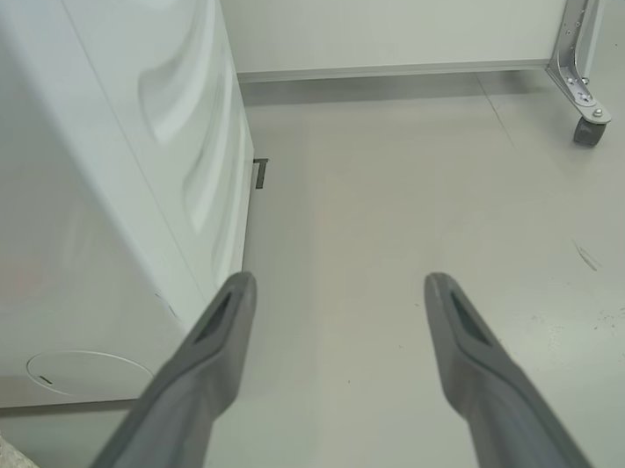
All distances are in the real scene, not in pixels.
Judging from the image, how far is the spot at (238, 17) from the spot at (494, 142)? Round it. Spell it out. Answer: Twenty inches
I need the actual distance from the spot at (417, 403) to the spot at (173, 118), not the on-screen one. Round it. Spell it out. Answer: Fifteen inches
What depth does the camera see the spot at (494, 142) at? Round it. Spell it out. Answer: Thirty inches
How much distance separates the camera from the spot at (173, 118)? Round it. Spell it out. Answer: Fourteen inches
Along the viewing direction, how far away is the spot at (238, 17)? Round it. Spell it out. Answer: Thirty inches
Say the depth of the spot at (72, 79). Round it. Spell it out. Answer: Nine inches
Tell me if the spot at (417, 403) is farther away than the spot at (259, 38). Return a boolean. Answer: False
